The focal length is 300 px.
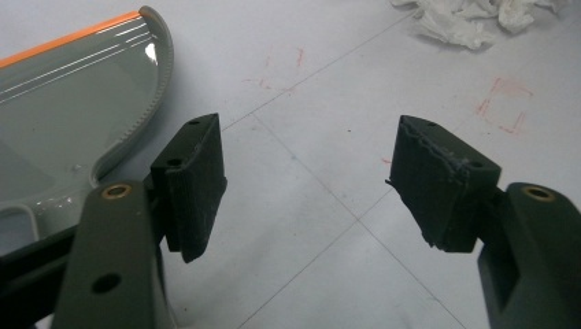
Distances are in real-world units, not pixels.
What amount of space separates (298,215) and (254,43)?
14.0 centimetres

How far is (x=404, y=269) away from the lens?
0.145 metres

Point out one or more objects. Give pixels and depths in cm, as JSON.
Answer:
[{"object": "dustpan", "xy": [67, 124], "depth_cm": 18.2}]

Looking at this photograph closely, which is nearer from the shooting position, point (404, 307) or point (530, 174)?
point (404, 307)

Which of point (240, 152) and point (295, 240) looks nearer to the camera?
point (295, 240)

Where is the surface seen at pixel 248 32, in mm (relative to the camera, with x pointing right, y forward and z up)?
(-33, 230, 103)

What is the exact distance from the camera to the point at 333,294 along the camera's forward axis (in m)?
0.139

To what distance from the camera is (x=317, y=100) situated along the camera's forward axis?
19.7cm

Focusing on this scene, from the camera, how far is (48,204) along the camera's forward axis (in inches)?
5.97

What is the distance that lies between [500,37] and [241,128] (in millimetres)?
213

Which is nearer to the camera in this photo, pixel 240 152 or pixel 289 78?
pixel 240 152

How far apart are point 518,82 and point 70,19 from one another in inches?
13.36

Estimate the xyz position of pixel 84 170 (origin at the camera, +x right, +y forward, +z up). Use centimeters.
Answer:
(-11.7, 16.7, -0.3)

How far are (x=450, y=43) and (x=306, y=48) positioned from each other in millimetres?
112

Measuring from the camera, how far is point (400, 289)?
0.140 m

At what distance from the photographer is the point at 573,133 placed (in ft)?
0.612

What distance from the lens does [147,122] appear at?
158 mm

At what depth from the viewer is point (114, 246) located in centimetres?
6.0
